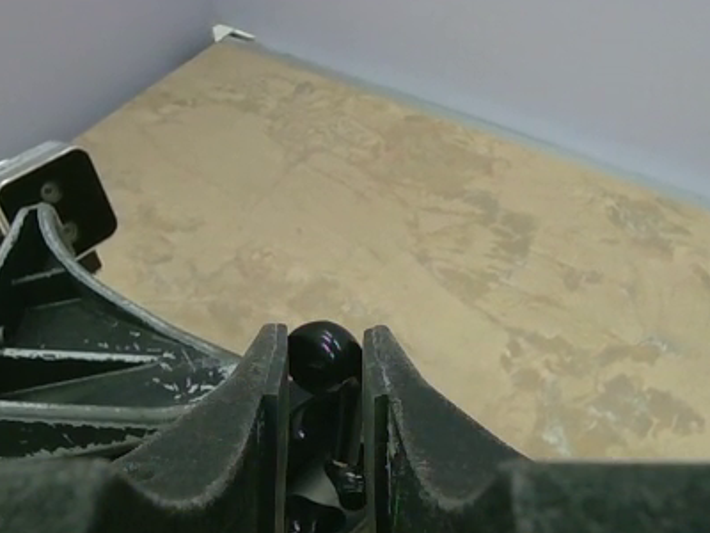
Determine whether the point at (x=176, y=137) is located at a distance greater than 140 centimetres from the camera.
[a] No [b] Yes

[a] No

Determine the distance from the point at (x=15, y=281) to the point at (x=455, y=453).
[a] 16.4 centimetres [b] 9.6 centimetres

[a] 16.4 centimetres

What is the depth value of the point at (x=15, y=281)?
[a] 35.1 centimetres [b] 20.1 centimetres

[b] 20.1 centimetres

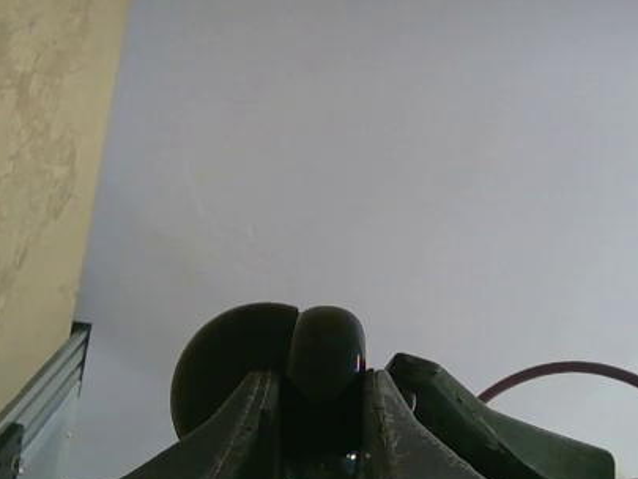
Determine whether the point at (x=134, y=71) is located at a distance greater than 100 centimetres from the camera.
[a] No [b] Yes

[a] No

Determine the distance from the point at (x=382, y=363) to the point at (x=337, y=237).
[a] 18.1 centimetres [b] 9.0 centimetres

[a] 18.1 centimetres

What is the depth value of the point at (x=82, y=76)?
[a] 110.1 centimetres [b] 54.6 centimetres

[b] 54.6 centimetres

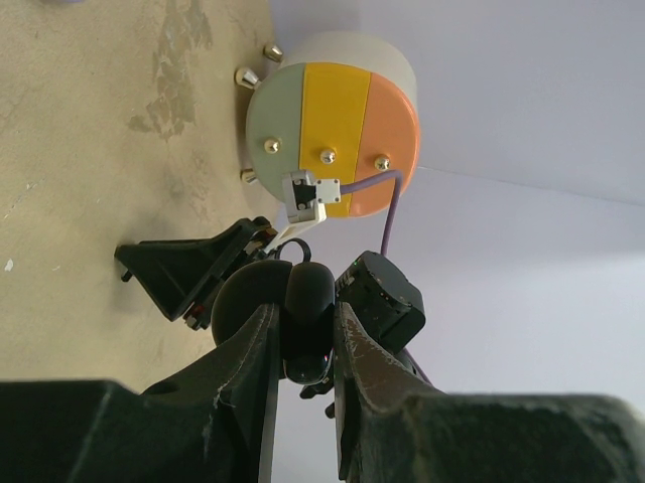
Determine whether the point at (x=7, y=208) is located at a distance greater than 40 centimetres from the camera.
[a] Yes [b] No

[b] No

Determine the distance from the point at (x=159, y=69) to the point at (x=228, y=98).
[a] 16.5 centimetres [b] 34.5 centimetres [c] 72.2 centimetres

[a] 16.5 centimetres

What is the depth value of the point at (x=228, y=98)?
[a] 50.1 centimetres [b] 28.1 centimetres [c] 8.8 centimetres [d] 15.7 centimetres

[a] 50.1 centimetres

